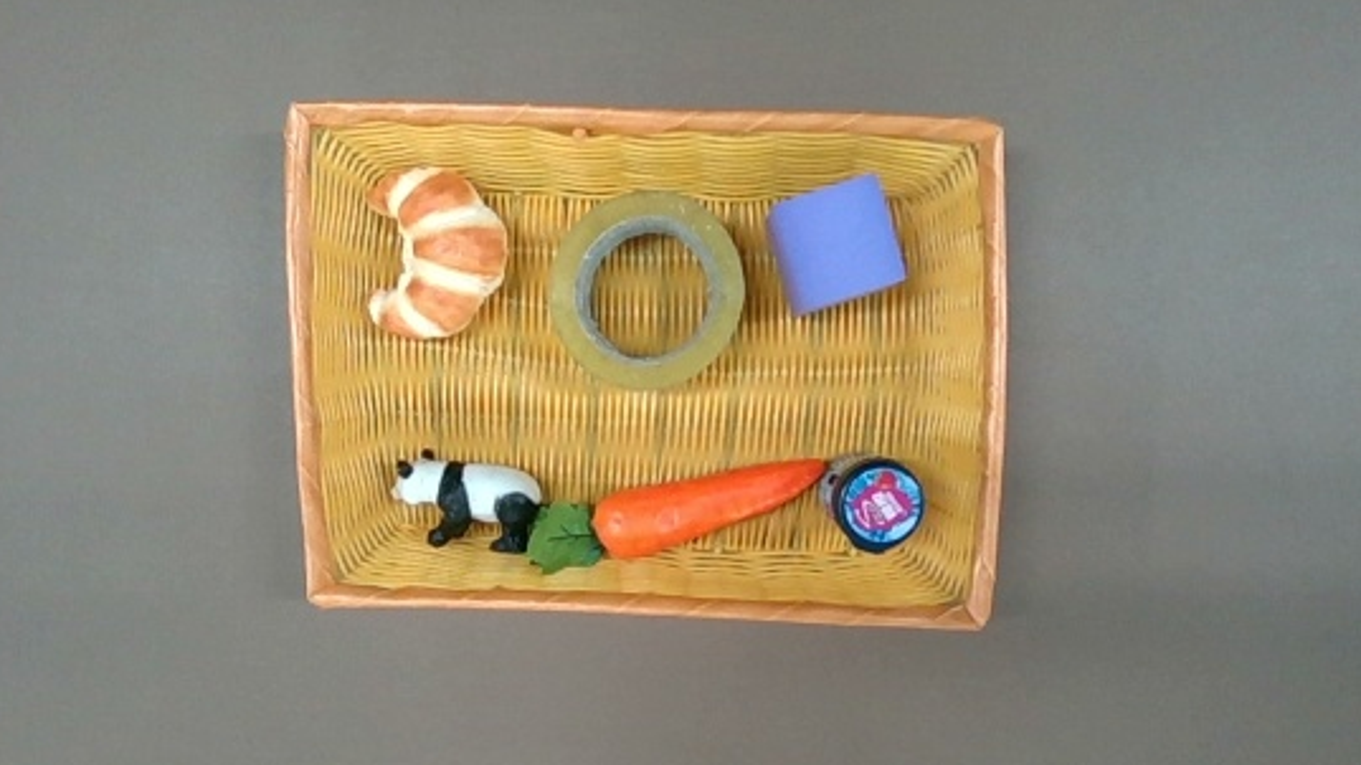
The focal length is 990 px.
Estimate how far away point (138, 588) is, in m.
0.634
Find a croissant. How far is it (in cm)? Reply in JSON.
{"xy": [454, 244], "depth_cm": 55.6}
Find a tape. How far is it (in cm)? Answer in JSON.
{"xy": [619, 219], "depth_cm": 55.3}
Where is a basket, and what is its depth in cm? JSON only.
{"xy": [895, 371], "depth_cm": 60.5}
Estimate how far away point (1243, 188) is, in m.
0.595
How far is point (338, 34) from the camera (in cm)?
59.7
